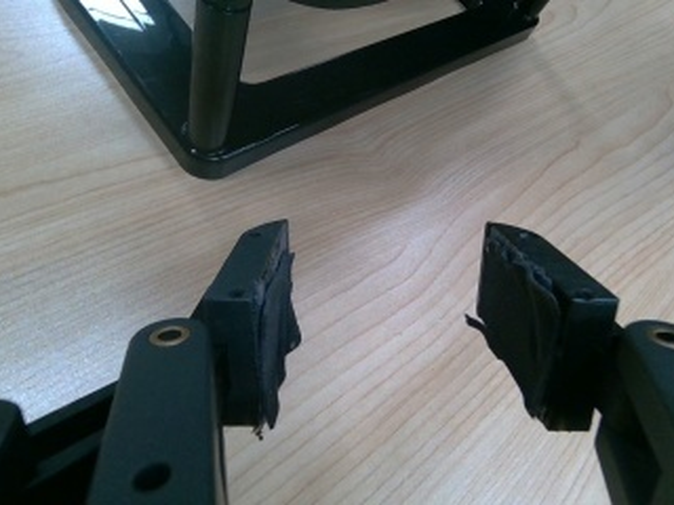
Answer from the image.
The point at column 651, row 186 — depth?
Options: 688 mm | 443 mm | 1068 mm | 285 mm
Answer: 285 mm
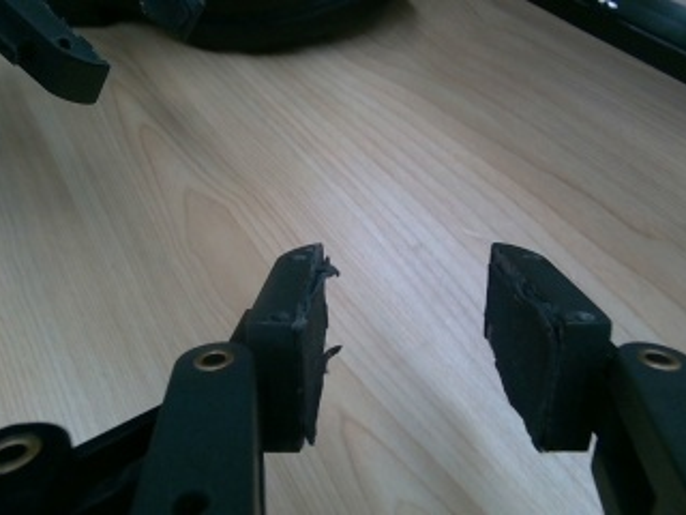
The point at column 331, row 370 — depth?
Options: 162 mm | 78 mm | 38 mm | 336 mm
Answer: 162 mm
